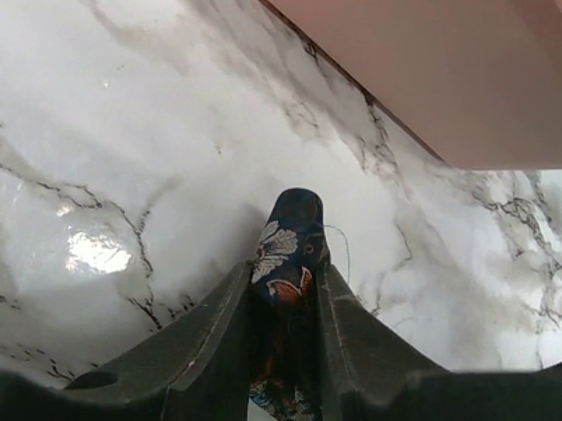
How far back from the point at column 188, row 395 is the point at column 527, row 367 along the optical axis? 19.3 cm
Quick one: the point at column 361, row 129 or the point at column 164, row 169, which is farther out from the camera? The point at column 361, row 129
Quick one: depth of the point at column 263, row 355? 13.2 cm
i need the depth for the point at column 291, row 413 14.2 cm
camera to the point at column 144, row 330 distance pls 14.4 cm
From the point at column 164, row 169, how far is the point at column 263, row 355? 5.6 cm
